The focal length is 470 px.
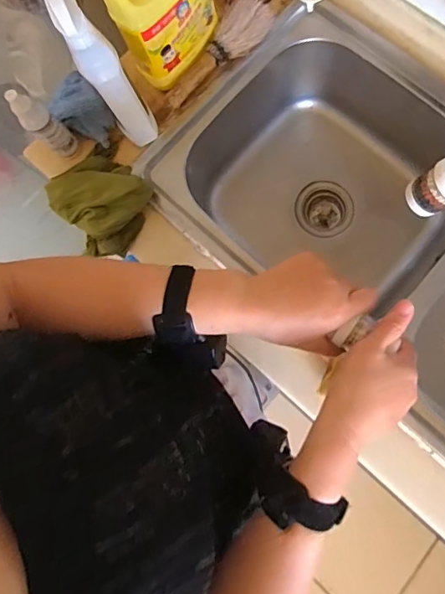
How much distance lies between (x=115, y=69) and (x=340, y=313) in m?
0.380

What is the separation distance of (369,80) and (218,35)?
0.292 meters

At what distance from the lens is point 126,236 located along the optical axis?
0.662 meters

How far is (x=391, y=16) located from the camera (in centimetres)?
62.6

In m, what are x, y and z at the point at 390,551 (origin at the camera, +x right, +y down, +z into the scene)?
(0.478, 0.669, 1.397)

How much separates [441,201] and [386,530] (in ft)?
4.131

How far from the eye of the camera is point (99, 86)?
546mm

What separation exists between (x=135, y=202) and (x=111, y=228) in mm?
49

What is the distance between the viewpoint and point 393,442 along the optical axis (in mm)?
609

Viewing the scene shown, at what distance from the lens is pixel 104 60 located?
51.2cm

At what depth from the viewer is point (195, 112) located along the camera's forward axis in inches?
26.56

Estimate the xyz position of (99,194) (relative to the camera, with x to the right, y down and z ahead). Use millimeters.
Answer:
(-160, -150, 639)

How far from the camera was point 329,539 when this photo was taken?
1457 millimetres

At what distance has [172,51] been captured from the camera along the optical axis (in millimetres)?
597

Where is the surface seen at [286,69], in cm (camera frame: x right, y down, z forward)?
(11.5, -40.8, 75.5)

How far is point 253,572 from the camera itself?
16.84 inches
